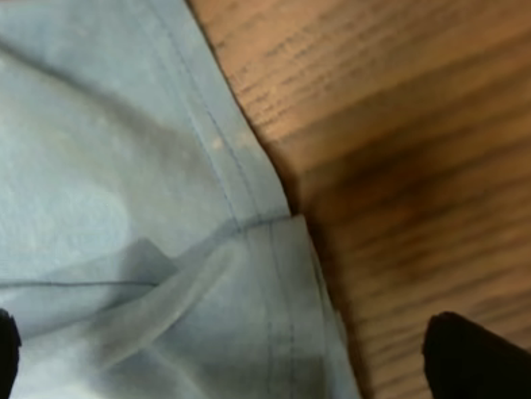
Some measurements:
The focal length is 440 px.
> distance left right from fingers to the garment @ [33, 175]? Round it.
left by 7cm
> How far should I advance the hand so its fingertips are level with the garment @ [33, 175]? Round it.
approximately 7cm
